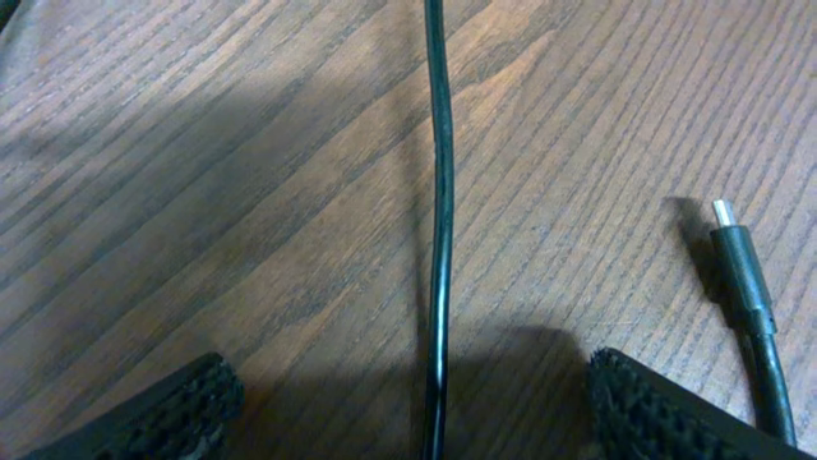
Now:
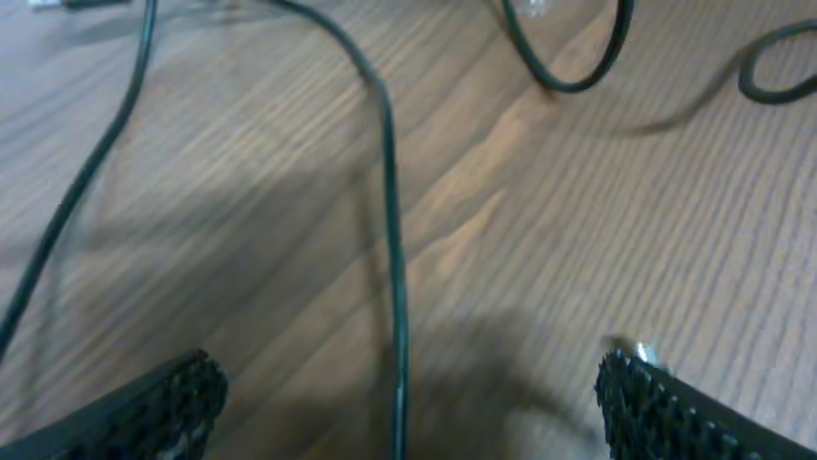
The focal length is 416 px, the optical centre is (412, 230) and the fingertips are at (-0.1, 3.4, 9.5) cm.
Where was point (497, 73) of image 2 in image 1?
out of view
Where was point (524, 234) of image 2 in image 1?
[573, 83]
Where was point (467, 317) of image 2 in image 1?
[507, 168]
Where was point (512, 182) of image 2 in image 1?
[560, 24]
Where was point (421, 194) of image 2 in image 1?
[452, 33]
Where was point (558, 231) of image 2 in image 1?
[614, 81]
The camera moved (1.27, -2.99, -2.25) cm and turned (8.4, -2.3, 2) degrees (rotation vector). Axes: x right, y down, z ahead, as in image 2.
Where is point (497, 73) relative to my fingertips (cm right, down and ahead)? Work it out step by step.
In image 1: out of view, so can't triangulate
Estimated depth ≈ 19.2 cm
Right of the camera = (x − centre x) × depth / focal length = (497 − 412) × 19.2 / 416 = 3.9 cm
Down from the camera = (y − centre y) × depth / focal length = (73 − 230) × 19.2 / 416 = -7.2 cm
Offset = (right, down, depth) − fingertips = (3.9, -7.2, 19.2) − (-0.1, 3.4, 9.5) = (4.0, -10.6, 9.7) cm
Would the fingertips close on that exact spot? no
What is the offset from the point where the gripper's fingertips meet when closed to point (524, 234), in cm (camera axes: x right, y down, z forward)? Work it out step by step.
In image 1: (573, 83)
Lens distortion: small
Without the rotation = (573, 83) rotated by (-8.4, 2.3, -2) degrees = (581, 141)
Disparity in y = 141 − 234 = -93 px
Pixels from centre = 141 − 230 = -89 px
Depth = (focal length × move down − pixels from centre × move ahead) / disparity = (416 × (-2.99) − (-89) × (-2.25)) / (-93) = (-1243.84 − 200.25) / (-93) = -1444.09 / (-93) = 15.5 cm
Right of the camera = (x − centre x) × depth / focal length = (524 − 412) × 15.5 / 416 = 4.2 cm
Down from the camera = (y − centre y) × depth / focal length = (234 − 230) × 15.5 / 416 = 0.1 cm
Offset = (right, down, depth) − fingertips = (4.2, 0.1, 15.5) − (-0.1, 3.4, 9.5) = (4.3, -3.3, 6.0) cm
Would the fingertips close on that exact spot? no
